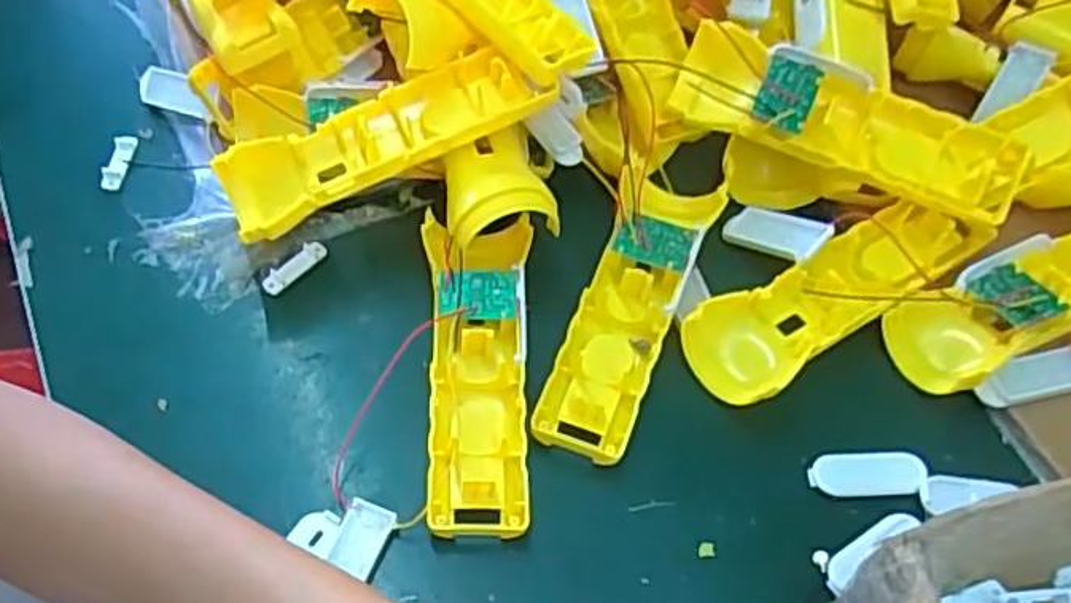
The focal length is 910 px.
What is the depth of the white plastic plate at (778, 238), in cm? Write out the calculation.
Edge pixels: (725, 223), (823, 245)
True size ≈ 4.9 cm
Apparent size = sqrt((823 - 725)^2 + (245 - 223)^2) = 100 px
Distance from the camera = focal length * true size / apparent size = 910 * 4.9 / 100 = 44.6 cm
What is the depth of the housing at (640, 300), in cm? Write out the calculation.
Edge pixels: (673, 193), (571, 452)
True size ≈ 13.0 cm
Apparent size = sqrt((673 - 571)^2 + (452 - 193)^2) = 278 px
Distance from the camera = focal length * true size / apparent size = 910 * 13.0 / 278 = 42.6 cm
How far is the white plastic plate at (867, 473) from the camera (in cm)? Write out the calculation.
Edge pixels: (807, 477), (928, 473)
True size ≈ 5.3 cm
Apparent size = sqrt((928 - 807)^2 + (477 - 473)^2) = 121 px
Distance from the camera = focal length * true size / apparent size = 910 * 5.3 / 121 = 39.9 cm
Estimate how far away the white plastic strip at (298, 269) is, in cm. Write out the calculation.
Edge pixels: (262, 291), (325, 245)
True size ≈ 3.9 cm
Apparent size = sqrt((325 - 262)^2 + (291 - 245)^2) = 78 px
Distance from the camera = focal length * true size / apparent size = 910 * 3.9 / 78 = 45.5 cm
